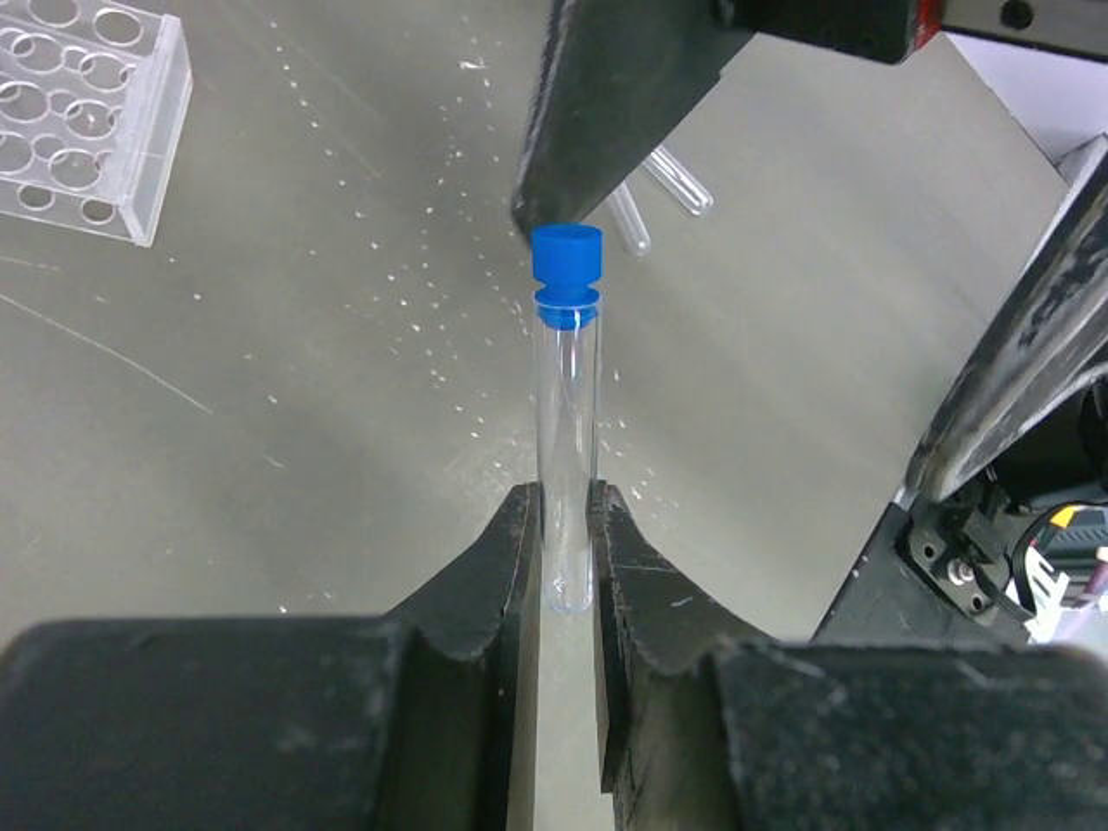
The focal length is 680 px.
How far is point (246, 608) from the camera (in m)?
0.24
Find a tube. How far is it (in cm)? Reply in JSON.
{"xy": [566, 250], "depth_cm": 11.5}
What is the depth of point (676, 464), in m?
0.32
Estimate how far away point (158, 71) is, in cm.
23.4
